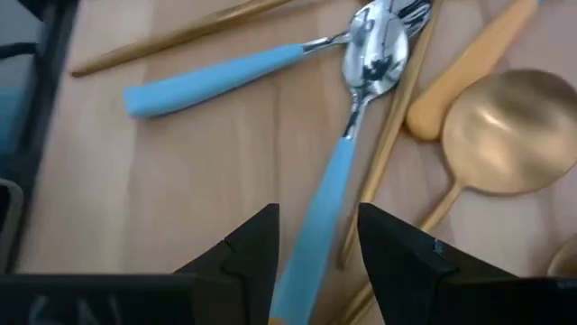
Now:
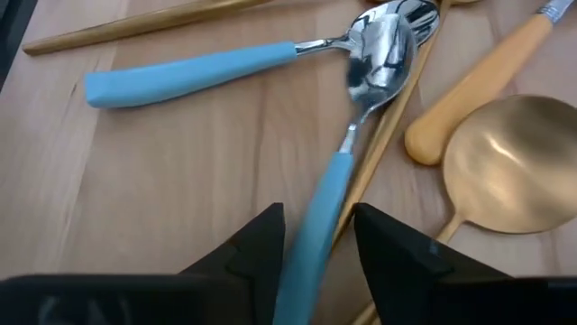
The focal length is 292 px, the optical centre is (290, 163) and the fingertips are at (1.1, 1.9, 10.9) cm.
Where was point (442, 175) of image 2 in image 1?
[442, 148]
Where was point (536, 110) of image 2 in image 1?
[523, 83]
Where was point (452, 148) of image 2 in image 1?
[449, 123]
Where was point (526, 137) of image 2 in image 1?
[515, 108]
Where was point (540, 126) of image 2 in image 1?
[525, 98]
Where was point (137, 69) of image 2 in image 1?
[163, 81]
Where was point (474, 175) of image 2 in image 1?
[471, 146]
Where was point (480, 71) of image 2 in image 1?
[472, 52]
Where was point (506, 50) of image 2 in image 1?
[494, 30]
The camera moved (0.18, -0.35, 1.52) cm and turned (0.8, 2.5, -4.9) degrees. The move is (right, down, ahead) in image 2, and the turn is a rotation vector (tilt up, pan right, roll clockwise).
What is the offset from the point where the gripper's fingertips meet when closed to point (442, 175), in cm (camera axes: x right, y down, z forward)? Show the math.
In image 1: (442, 148)
Lens distortion: small
With the camera's turn undone = (442, 148) rotated by (-0.8, -2.5, 4.9) degrees = (427, 165)
Parallax in x = 427 - 442 = -15 px
Pixels from centre = 427 - 290 = 137 px
Depth = (focal length * move right - pixels from centre * move ahead) / parallax = (292 * 0.18 - 137 * 1.52) / (-15) = (52.56 - 208.24) / (-15) = -155.68 / (-15) = 10.4 cm
Right of the camera = (x - centre x) * depth / focal length = (442 - 290) * 10.4 / 292 = 5.4 cm
Down from the camera = (y - centre y) * depth / focal length = (175 - 163) * 10.4 / 292 = 0.4 cm
From the fingertips = (right, down, depth) - fingertips = (5.4, 0.4, 10.4) - (1.1, 1.9, 10.9) = (4.3, -1.5, -0.5) cm
Between the fingers? maybe
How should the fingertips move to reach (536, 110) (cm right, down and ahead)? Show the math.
In image 1: (523, 83)
Lens distortion: small
With the camera's turn undone = (523, 83) rotated by (-0.8, -2.5, 4.9) degrees = (508, 109)
Parallax in x = 508 - 536 = -28 px
Pixels from centre = 508 - 290 = 218 px
Depth = (focal length * move right - pixels from centre * move ahead) / parallax = (292 * 0.18 - 218 * 1.52) / (-28) = (52.56 - 331.36) / (-28) = -278.8 / (-28) = 10.0 cm
Right of the camera = (x - centre x) * depth / focal length = (536 - 290) * 10.0 / 292 = 8.4 cm
Down from the camera = (y - centre y) * depth / focal length = (110 - 163) * 10.0 / 292 = -1.8 cm
From the fingertips = (right, down, depth) - fingertips = (8.4, -1.8, 10.0) - (1.1, 1.9, 10.9) = (7.3, -3.7, -0.9) cm
Between the fingers? no
